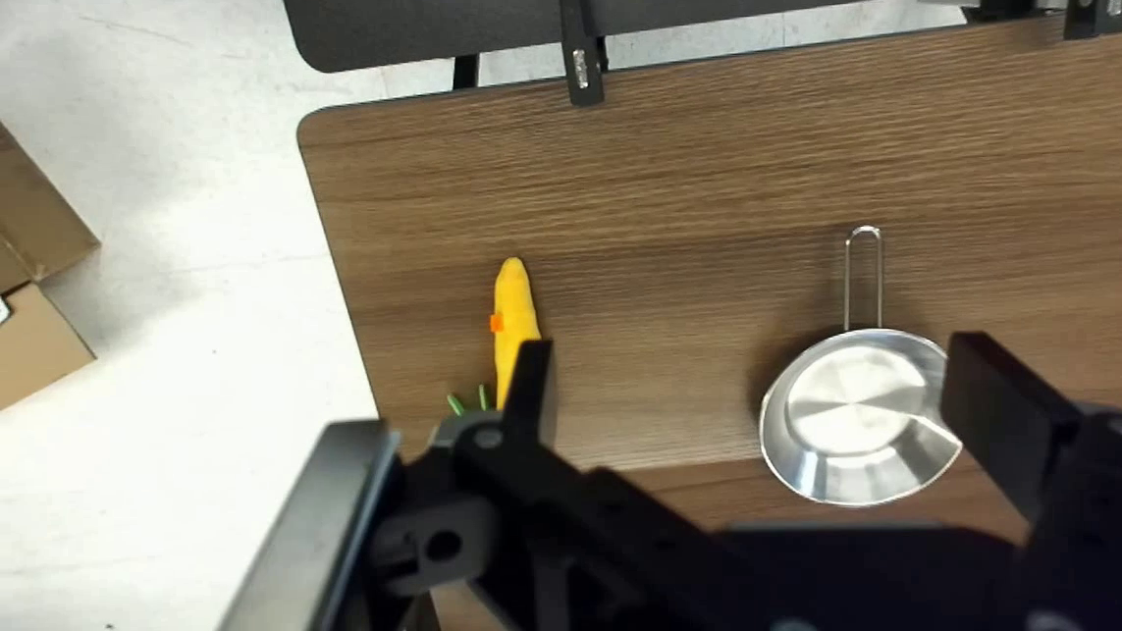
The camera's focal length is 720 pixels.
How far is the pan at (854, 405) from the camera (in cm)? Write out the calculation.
Actual span ≈ 12.2 cm
Edges: (758, 428), (928, 338)
Span in pixels = √((928 − 758)² + (428 − 338)²) = 192 px
Distance from the camera = focal length × actual span ÷ span in pixels = 720 × 12.2 ÷ 192 = 45.8 cm
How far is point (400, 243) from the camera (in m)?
0.452
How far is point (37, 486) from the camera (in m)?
1.432
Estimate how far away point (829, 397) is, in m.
0.484
